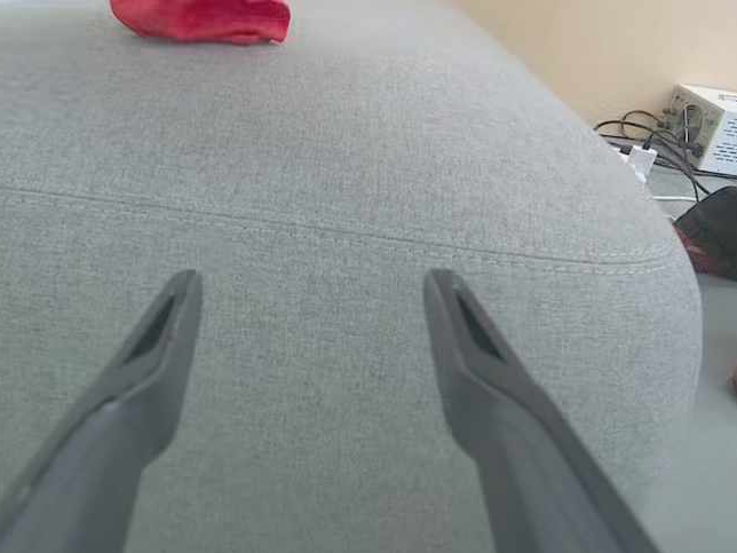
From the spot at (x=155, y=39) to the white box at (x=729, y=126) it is 143.1 centimetres.
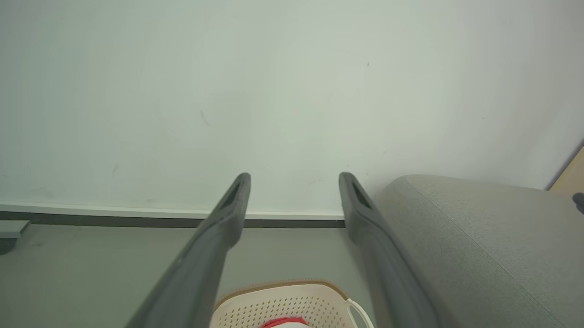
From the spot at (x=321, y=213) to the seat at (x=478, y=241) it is 44.8 centimetres.
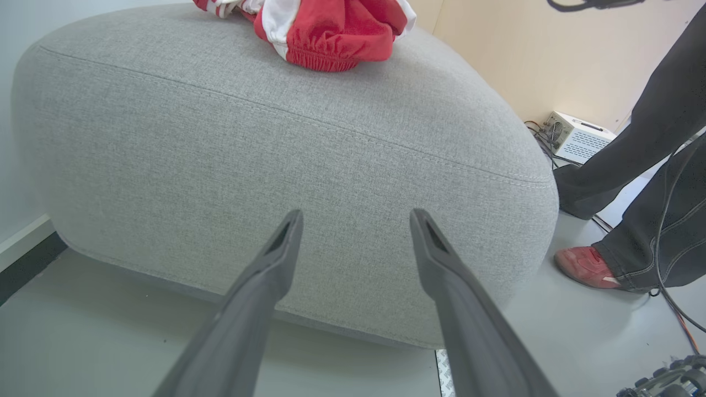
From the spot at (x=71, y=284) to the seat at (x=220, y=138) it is 33.5 centimetres.
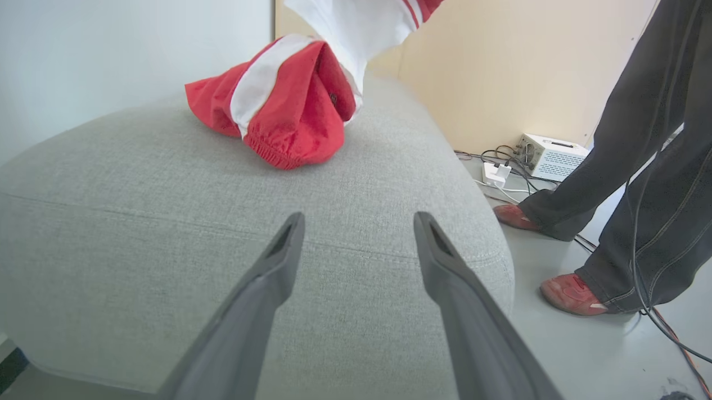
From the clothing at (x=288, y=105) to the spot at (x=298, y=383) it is 24.5 centimetres.
